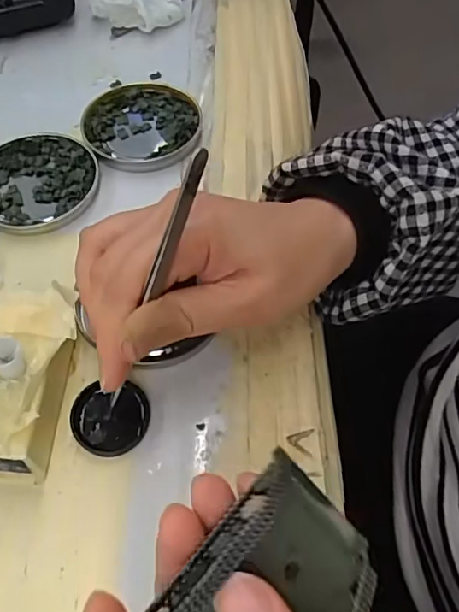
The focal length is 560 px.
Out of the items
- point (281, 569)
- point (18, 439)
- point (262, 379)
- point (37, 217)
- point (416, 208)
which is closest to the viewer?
point (281, 569)

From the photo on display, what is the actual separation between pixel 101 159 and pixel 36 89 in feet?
0.374

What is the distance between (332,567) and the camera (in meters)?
0.166

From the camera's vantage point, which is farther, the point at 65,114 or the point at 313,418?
the point at 65,114

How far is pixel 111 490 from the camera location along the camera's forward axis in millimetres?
249

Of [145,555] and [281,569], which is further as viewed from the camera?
[145,555]

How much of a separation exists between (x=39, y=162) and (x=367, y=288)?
219 mm

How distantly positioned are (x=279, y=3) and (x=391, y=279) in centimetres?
30.6

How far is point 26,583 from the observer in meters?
0.229

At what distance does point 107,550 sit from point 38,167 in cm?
23.2

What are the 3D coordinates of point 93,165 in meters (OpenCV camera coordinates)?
(-0.086, -0.089, 0.343)

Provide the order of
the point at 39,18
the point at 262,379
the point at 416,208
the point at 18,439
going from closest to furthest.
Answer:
the point at 18,439 < the point at 416,208 < the point at 262,379 < the point at 39,18

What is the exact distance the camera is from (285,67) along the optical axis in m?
0.417

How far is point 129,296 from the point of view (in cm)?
22.1

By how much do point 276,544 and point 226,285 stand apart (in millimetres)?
108

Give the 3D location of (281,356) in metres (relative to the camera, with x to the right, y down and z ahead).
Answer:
(0.026, 0.025, 0.284)

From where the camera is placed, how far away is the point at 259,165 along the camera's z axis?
0.354m

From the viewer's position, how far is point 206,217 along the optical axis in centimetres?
22.9

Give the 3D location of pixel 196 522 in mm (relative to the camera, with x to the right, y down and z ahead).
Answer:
(-10, 62, 166)

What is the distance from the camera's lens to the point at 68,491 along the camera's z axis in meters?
0.248

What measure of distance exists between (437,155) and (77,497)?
0.840 ft

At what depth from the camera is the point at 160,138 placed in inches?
14.26

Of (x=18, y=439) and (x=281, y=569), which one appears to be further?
(x=18, y=439)
